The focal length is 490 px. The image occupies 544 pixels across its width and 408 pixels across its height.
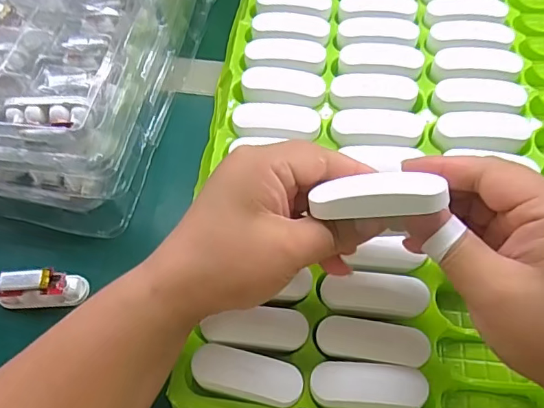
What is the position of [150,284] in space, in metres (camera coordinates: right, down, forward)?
(-0.059, 0.039, 0.238)

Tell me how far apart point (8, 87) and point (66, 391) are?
0.233m

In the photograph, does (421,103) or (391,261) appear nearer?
(391,261)

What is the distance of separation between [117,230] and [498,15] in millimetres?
355

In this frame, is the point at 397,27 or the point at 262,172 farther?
the point at 397,27

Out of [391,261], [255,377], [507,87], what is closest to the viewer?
[255,377]

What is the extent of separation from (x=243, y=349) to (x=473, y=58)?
0.278 meters

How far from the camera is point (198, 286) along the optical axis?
0.768ft

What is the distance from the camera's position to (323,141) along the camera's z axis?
0.373m

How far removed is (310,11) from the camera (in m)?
0.422

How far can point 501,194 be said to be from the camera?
235 millimetres

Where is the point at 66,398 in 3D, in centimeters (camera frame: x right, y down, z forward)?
(-9.8, 9.3, 23.3)

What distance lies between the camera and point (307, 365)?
0.991ft

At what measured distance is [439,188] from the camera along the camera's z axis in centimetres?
23.2

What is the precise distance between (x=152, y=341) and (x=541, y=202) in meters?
0.191

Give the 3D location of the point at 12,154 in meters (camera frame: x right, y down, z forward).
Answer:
(-0.188, -0.035, 0.349)

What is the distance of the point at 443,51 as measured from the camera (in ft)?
1.279

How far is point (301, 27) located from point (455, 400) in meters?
0.303

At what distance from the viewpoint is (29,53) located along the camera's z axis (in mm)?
361

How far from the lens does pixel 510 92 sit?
0.370 meters

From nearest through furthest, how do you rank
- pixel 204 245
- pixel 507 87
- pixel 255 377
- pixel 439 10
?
1. pixel 204 245
2. pixel 255 377
3. pixel 507 87
4. pixel 439 10

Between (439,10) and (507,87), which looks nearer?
(507,87)

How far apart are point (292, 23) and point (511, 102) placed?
0.599 feet
